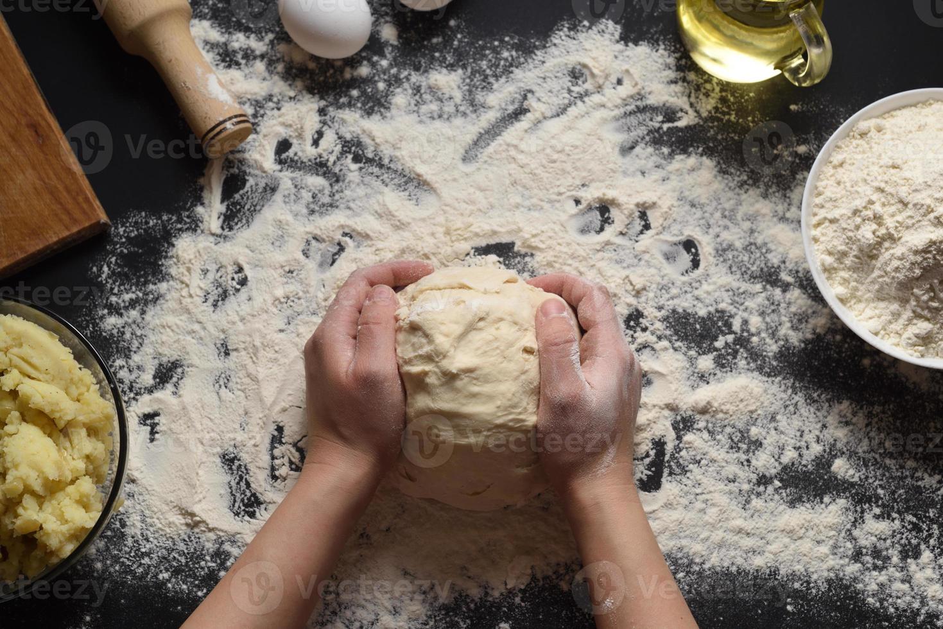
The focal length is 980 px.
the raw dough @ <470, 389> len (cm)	16
